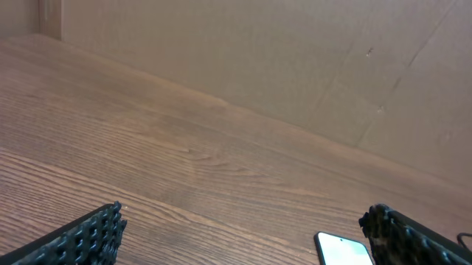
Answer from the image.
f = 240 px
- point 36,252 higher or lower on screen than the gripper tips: lower
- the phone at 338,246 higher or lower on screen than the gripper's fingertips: lower
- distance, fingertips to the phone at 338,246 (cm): 28.8
